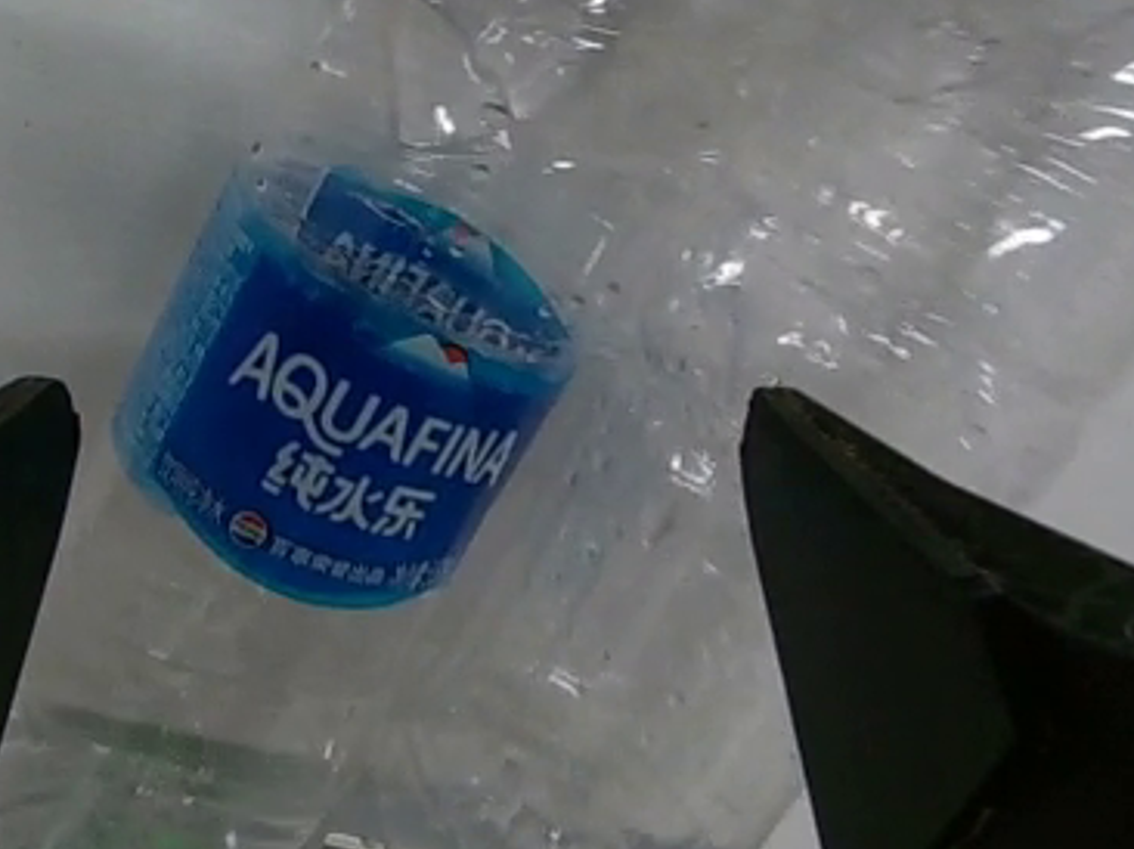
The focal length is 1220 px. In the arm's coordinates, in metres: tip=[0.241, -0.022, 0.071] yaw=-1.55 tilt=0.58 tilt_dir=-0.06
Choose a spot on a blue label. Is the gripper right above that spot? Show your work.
Blue label: pixel (364, 401)
Where the gripper would land: (400, 401)
Gap right in the image ≈ -0.004 m
Gap up in the image ≈ 0.000 m
Image right, in the arm's axes = (cos(yaw), sin(yaw)) = (cos(-1.55), sin(-1.55)) = (0.021, -1.000)
Image up, in the arm's axes = (-sin(yaw), cos(yaw)) = (1.000, 0.021)
Move = gap right × image right + gap up × image up = -0.004 × (0.021, -1.000) + 0.000 × (1.000, 0.021) = (0.000, 0.004) m
New position = tip + move = (0.241, -0.022) + (0.000, 0.004) = (0.241, -0.018) m
Distance to move = √(0.000² + 0.004²) = 0.004 m
Lined up (within 0.02 m)? 0.004 < 0.02, so yes
